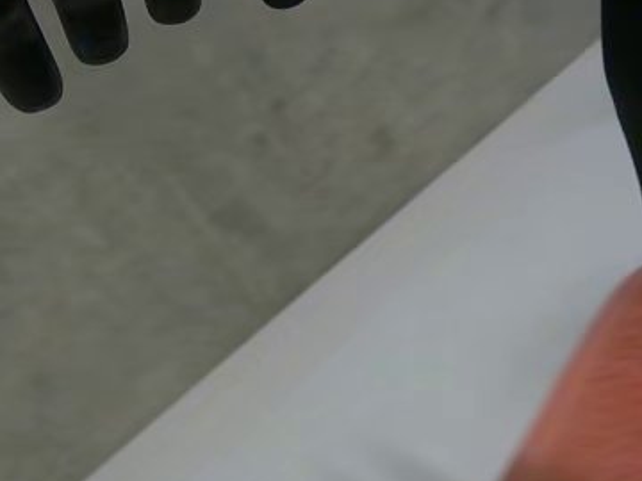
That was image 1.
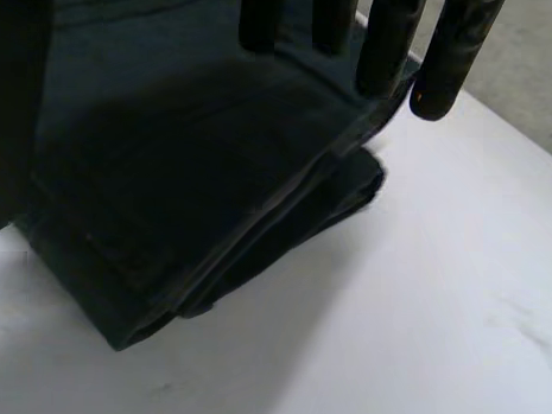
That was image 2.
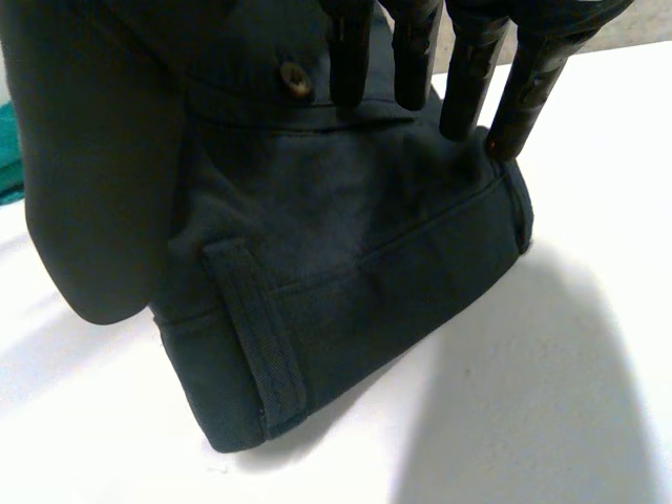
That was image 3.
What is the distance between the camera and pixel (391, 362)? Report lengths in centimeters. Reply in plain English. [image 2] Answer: In camera coordinates, pixel (391, 362) has a depth of 18.3 centimetres.
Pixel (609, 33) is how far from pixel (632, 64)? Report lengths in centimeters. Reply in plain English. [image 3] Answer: Pixel (632, 64) and pixel (609, 33) are 18.3 centimetres apart.
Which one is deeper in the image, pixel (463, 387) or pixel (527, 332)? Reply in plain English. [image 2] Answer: Of the pair pixel (527, 332) and pixel (463, 387), the one farther out is pixel (527, 332).
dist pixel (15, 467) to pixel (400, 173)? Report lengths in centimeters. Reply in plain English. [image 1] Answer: From pixel (15, 467) to pixel (400, 173) it is 47.8 centimetres.
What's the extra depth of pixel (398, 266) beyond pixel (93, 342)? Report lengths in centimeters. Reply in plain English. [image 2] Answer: Behind pixel (93, 342), at a greater camera distance, sits pixel (398, 266), by 10.0 centimetres.
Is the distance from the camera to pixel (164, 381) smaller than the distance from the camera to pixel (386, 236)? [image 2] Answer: Yep
